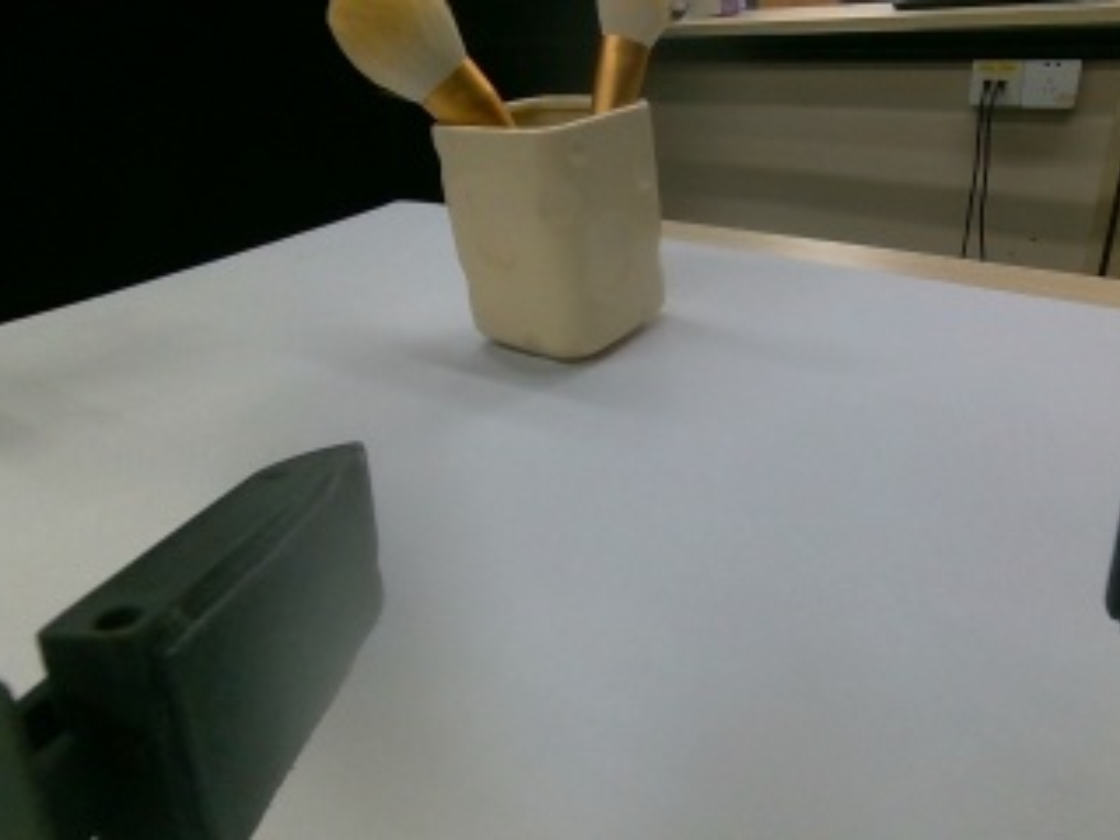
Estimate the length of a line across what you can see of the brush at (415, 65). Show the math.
Physical span ≈ 3.9 cm
Edge pixels: (382, 85), (461, 40)
Apparent span = √((461 - 382)² + (85 - 40)²) = 91 px
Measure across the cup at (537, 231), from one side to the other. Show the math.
Physical span ≈ 9.8 cm
Edge pixels: (456, 248), (658, 208)
Apparent span = √((658 - 456)² + (248 - 208)²) = 206 px
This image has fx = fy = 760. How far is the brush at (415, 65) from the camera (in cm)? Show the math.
Depth = focal length · physical span / apparent span = 760 · 3.9 / 91 = 32.6 cm
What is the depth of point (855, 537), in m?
0.241
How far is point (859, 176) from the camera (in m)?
1.487
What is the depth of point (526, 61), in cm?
122.4
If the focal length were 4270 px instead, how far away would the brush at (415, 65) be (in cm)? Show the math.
Depth = focal length · physical span / apparent span = 4270 · 3.9 / 91 = 183.0 cm
